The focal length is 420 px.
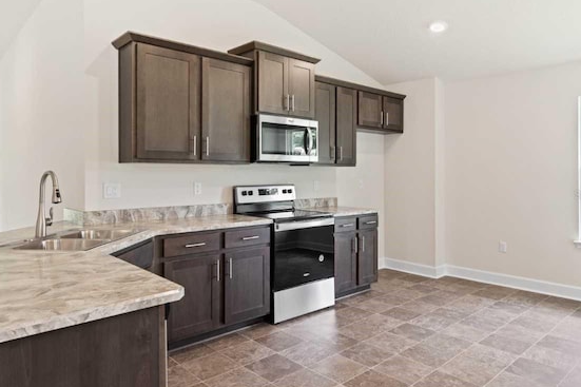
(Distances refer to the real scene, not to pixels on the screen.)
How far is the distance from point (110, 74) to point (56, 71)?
2.60 feet

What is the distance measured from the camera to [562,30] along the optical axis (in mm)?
3762

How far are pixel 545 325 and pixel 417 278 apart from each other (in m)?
1.66

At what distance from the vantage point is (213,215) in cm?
376

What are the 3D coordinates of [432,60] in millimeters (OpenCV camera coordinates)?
(1587, -1482, 4682)

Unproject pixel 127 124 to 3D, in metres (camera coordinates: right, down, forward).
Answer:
(-1.21, -0.51, 3.07)

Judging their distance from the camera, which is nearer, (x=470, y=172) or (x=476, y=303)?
(x=476, y=303)

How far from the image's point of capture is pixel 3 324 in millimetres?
1019

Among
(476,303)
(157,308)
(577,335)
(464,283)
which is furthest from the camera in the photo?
(464,283)

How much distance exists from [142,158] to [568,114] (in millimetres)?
4133

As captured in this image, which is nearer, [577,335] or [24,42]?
[577,335]

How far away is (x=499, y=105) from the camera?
15.7ft

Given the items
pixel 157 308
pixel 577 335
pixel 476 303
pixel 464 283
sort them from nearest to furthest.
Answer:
1. pixel 157 308
2. pixel 577 335
3. pixel 476 303
4. pixel 464 283

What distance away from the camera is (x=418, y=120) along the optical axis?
5.26m

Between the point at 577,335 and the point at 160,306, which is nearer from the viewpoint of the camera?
the point at 160,306

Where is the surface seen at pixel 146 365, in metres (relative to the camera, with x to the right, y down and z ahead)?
(-0.45, 0.54, 1.31)

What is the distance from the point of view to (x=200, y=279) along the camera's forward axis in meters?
3.06

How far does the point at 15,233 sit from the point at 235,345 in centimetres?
167

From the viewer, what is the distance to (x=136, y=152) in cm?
299

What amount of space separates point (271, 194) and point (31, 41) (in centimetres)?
303

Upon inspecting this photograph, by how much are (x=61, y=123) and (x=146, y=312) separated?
2.83 metres

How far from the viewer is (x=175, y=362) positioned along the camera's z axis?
9.27ft

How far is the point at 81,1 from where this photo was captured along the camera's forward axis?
3119mm
